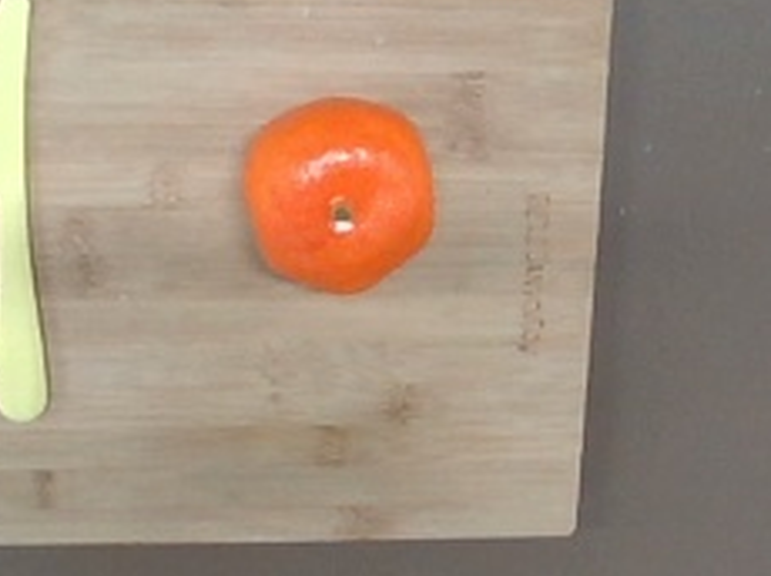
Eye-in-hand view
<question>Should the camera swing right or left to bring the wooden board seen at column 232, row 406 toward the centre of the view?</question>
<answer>left</answer>
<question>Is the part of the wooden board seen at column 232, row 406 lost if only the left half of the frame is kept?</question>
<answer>no</answer>
